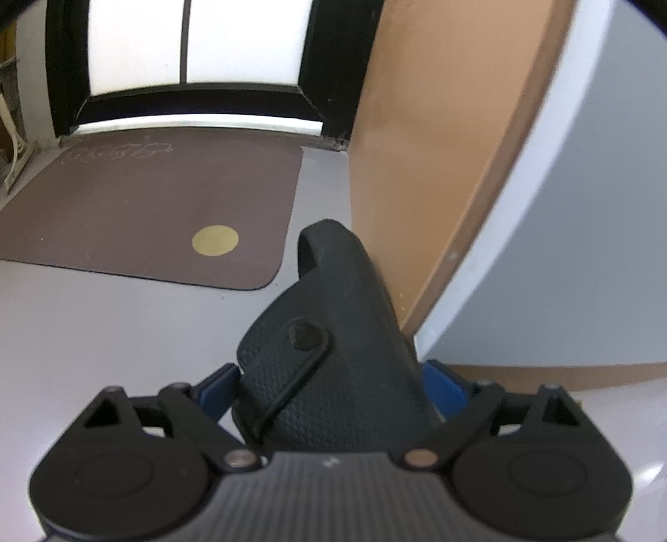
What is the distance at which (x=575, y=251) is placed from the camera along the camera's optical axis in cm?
10.2

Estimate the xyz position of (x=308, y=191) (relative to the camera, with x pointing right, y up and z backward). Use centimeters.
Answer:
(-3.5, 14.0, -40.7)

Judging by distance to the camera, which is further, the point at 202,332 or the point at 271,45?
the point at 271,45

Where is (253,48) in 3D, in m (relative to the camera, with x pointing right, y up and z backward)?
(-0.158, 0.482, -0.447)

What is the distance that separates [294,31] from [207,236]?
0.449 metres

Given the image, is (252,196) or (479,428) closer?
(479,428)

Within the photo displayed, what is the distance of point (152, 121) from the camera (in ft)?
1.709

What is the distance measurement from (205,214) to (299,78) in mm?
364

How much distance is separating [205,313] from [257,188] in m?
0.210

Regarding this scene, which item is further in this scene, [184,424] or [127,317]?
[127,317]

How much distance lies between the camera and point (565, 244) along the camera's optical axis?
0.100 metres

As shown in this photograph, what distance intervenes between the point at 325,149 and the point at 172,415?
1.723 feet

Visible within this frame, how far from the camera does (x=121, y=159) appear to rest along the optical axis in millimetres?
415

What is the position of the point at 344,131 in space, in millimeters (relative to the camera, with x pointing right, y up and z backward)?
(22, 313, -540)

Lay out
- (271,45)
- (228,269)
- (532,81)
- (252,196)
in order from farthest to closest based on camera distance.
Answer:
(271,45) > (252,196) > (228,269) > (532,81)

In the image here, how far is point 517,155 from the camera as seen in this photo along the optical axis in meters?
0.089

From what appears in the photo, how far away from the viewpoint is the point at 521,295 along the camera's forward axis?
122 millimetres

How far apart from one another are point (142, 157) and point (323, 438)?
1.777 feet

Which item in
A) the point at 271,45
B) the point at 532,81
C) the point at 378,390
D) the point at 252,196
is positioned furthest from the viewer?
the point at 271,45

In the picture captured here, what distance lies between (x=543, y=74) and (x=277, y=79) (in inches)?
23.35

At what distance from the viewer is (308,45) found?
17.04 inches

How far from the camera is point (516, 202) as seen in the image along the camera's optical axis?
0.095 m

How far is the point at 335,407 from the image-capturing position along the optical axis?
112 millimetres
